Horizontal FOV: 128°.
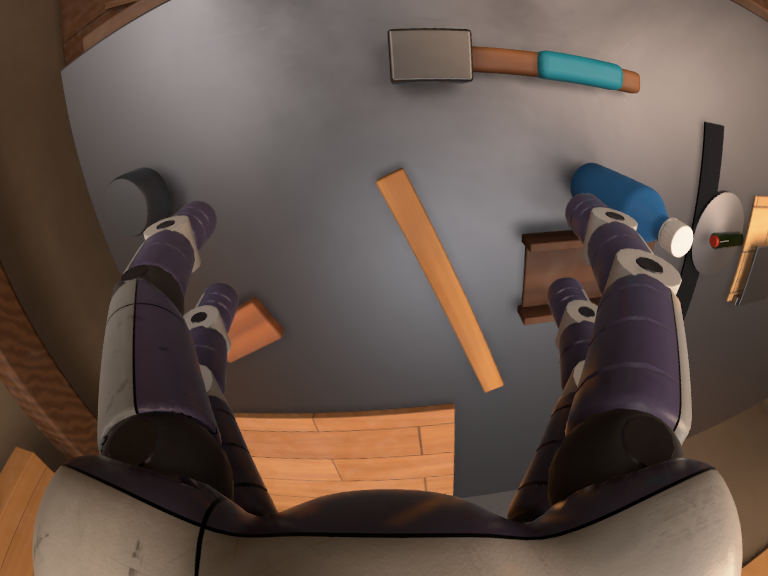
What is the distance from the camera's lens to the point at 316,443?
61.7 cm

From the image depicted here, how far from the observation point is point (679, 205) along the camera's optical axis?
36.9 centimetres

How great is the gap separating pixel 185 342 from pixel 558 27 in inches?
17.40

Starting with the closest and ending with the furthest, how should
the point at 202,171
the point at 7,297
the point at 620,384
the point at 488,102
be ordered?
the point at 620,384, the point at 488,102, the point at 202,171, the point at 7,297

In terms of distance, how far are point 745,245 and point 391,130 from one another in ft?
2.184

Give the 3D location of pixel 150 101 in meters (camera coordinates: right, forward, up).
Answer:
(-0.296, 0.322, 0.236)

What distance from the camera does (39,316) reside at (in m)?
0.814

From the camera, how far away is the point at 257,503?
0.096 m

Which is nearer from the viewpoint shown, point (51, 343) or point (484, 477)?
point (484, 477)

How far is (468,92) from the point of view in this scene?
0.326 m

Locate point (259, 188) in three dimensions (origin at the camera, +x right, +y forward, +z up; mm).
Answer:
(-150, 386, 120)

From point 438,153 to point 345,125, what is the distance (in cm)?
10.8

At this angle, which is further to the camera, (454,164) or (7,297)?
(7,297)

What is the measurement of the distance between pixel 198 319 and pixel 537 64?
1.247ft

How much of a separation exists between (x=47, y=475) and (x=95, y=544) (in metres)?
1.109

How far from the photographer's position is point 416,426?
578mm

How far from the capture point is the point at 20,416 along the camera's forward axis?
64.4 centimetres

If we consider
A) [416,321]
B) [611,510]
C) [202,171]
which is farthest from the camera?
[416,321]

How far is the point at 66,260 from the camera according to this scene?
3.182 ft

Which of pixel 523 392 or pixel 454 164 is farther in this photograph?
pixel 523 392

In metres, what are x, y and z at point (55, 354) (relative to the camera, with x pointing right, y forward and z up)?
(-1.250, 0.870, -0.253)

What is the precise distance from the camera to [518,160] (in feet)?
1.187

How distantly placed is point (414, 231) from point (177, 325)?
1.093 ft
